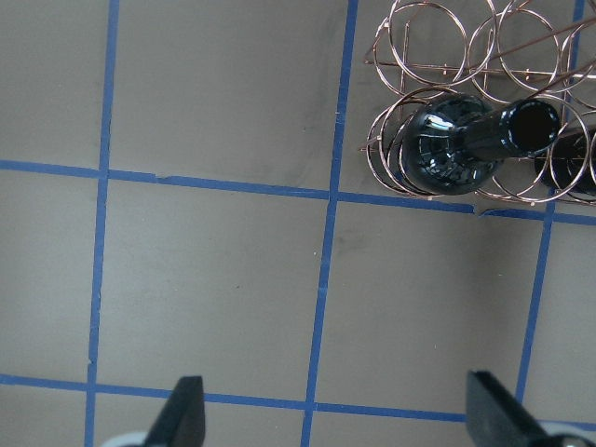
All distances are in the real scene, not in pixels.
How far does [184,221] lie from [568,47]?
1.460ft

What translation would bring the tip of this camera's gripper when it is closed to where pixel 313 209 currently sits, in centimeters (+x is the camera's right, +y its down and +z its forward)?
(0.0, -7.3, 30.4)

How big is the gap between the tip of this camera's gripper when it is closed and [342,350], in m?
0.334

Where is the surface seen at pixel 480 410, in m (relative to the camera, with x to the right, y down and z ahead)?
(0.055, 0.059, 0.134)

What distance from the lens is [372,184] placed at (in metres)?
0.462

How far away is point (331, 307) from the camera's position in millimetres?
475

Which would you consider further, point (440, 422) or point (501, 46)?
point (440, 422)

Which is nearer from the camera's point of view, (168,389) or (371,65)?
(371,65)

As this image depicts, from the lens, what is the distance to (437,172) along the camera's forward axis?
0.965ft

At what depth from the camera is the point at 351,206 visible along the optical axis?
0.464 m

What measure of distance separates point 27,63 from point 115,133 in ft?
0.370

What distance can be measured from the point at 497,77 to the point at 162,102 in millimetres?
353

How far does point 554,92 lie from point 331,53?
228mm

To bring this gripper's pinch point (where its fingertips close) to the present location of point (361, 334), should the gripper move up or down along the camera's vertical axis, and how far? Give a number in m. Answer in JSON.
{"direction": "down", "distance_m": 0.067}

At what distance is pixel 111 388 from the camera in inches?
18.92

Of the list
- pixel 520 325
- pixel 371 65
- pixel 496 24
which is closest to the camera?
pixel 496 24

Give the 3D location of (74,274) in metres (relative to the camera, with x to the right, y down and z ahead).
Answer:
(-0.249, 0.058, 0.466)

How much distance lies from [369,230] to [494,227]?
13.6cm

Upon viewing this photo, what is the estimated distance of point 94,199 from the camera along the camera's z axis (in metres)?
0.458

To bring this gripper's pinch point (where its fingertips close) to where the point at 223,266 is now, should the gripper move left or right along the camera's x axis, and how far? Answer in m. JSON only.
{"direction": "left", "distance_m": 0.097}

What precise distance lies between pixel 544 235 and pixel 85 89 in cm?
51.4

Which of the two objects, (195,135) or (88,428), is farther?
(88,428)

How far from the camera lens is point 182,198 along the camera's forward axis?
1.508 ft

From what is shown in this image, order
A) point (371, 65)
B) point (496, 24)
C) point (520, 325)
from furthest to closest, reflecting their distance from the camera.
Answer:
point (520, 325) > point (371, 65) > point (496, 24)

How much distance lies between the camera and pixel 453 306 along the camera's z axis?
0.478 meters

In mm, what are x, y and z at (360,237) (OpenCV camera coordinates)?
(62, 18, 467)

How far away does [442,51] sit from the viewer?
0.448 m
